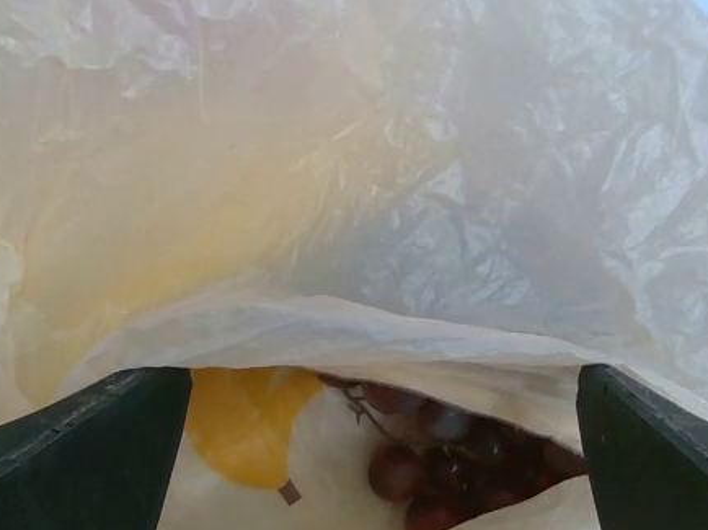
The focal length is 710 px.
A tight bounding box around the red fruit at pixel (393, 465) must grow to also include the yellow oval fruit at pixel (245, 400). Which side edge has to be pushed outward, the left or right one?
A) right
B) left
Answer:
B
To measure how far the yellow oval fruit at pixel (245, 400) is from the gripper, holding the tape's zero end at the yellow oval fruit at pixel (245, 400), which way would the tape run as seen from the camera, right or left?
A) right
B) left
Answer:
A
